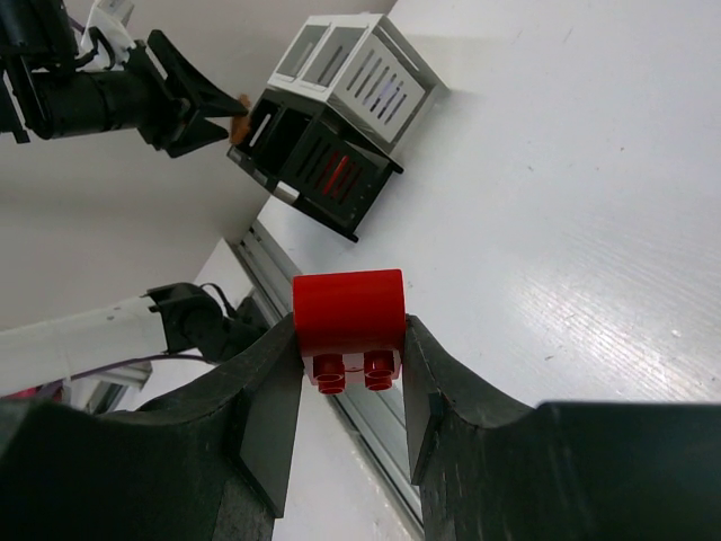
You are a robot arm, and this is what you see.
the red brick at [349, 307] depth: 12.7 centimeters.
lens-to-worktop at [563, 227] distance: 36.1 centimeters.
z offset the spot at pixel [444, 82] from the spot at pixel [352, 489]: 14.6 centimeters.
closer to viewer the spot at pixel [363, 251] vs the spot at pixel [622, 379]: The spot at pixel [622, 379].
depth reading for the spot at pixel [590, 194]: 35.6 centimeters.
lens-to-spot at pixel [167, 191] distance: 72.5 centimeters.
